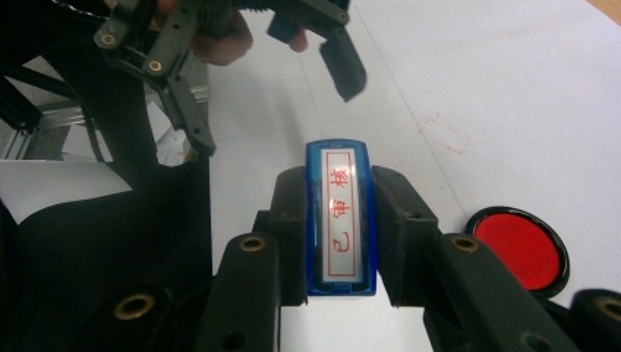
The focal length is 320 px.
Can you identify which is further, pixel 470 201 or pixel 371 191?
pixel 470 201

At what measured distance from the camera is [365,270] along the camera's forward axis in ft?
0.270

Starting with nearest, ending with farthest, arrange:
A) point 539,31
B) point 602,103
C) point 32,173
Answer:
point 32,173 → point 602,103 → point 539,31

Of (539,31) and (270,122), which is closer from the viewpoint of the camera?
(270,122)

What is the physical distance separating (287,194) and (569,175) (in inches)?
11.50

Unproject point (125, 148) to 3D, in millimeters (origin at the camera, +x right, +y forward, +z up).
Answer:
(-267, 458, 38)

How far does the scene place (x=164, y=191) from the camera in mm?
323

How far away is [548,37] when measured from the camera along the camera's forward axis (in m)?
0.376

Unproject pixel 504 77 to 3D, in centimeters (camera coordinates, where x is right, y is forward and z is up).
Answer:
(21.0, 34.1, 10.6)

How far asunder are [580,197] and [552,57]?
0.613ft

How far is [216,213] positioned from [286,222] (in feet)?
0.657

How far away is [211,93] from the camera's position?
13.41 inches

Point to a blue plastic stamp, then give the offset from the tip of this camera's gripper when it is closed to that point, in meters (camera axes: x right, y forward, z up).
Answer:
[340, 220], offset (-0.001, -0.026, -0.006)

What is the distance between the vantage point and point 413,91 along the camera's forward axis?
0.333 m

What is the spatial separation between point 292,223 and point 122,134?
44.8cm

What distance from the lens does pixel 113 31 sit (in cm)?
15.8

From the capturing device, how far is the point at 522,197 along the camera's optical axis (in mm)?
260

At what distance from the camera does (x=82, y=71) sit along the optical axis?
0.347m
